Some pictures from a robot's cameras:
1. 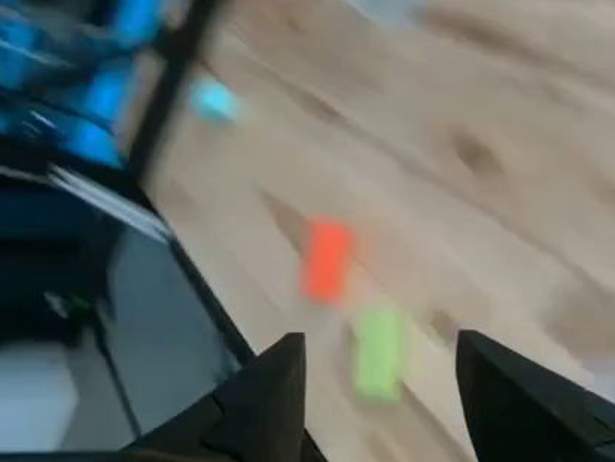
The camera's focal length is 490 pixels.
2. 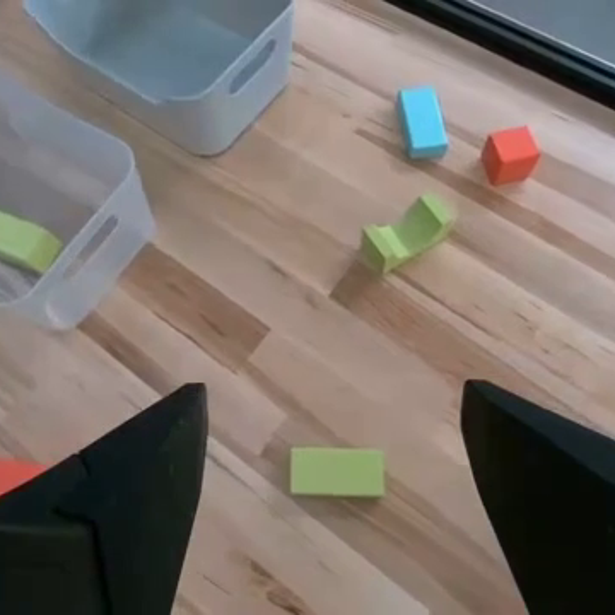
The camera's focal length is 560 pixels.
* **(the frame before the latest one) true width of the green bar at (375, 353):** 4.0 centimetres
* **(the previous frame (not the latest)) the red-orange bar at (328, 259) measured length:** 6.6 centimetres
